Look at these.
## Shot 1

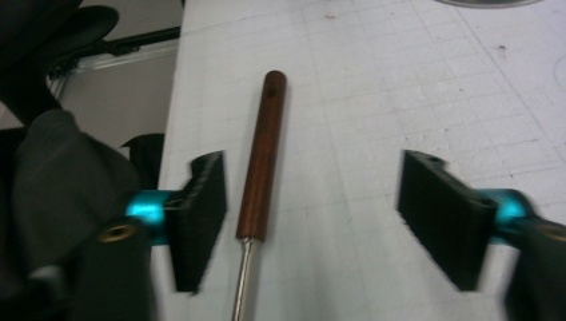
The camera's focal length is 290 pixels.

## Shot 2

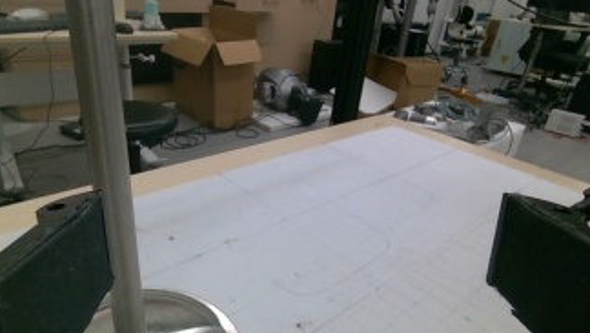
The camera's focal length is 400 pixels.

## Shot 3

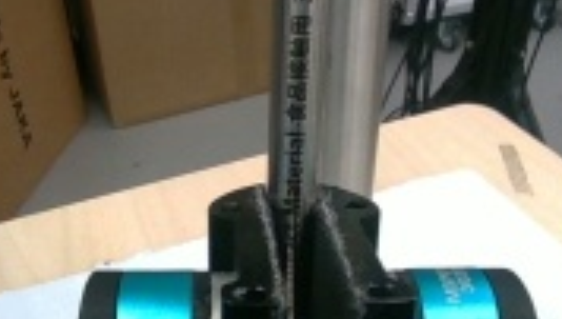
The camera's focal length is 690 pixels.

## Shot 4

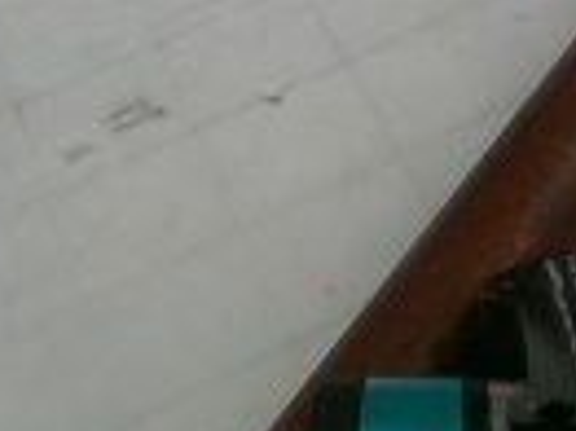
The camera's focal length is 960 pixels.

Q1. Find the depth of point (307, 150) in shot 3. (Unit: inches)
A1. Roughly 3.9in from the viewpoint.

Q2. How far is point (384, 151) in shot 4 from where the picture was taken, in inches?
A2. Close to 5.2in.

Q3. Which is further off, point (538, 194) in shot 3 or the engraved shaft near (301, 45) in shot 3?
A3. The farther one is point (538, 194) in shot 3.

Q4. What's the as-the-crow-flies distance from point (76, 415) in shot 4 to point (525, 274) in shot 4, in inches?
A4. It's about 2.5in.

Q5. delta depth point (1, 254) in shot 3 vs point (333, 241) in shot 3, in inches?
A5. Something like 13.9in.

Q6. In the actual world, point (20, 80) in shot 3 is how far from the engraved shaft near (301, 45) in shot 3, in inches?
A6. roughly 59.8in

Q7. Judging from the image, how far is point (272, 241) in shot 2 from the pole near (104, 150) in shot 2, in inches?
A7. It's about 9.5in.

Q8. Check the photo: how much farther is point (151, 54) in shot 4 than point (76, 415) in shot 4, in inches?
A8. The gap is 1.3in.

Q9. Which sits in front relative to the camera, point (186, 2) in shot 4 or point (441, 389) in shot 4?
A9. Point (441, 389) in shot 4, by the look of it.

